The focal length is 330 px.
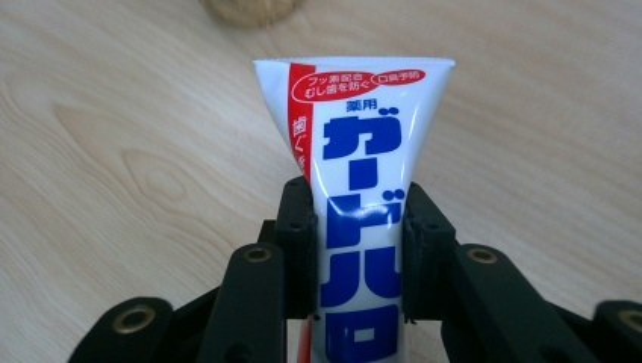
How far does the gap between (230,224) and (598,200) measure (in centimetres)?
17.2

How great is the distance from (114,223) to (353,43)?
16.0 cm

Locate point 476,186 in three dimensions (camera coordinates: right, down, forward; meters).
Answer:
(0.074, 0.003, 0.156)

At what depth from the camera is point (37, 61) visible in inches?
7.95

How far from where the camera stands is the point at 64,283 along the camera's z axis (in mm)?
161

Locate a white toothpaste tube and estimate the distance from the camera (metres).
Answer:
[356, 152], 0.082 metres

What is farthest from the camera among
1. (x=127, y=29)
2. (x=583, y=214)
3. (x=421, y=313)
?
(x=127, y=29)

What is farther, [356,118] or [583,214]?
[583,214]

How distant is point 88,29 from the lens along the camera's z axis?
0.21 m

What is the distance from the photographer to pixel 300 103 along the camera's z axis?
0.276 feet

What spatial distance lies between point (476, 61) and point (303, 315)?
0.16m

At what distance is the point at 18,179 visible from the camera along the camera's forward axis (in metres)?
0.18

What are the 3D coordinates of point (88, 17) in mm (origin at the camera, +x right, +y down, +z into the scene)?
(-148, -105, 208)

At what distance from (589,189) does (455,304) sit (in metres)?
0.13

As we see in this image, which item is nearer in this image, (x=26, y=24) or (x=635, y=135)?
(x=635, y=135)

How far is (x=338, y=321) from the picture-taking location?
80mm

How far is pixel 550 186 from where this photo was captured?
0.15 m

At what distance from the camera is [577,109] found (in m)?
0.16
